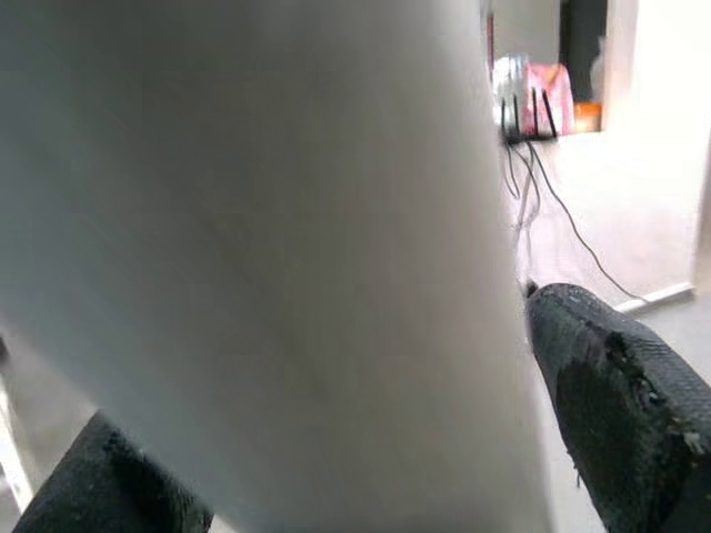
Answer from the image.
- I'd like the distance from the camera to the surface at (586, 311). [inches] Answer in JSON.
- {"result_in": 3.2}
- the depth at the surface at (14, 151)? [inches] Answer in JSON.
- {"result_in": 2.4}
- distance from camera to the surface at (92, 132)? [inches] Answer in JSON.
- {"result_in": 2.2}
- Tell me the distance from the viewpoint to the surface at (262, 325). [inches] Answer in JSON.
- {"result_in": 1.9}
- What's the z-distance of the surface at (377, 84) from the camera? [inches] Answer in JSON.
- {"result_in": 1.8}
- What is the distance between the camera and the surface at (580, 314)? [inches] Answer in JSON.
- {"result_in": 3.1}
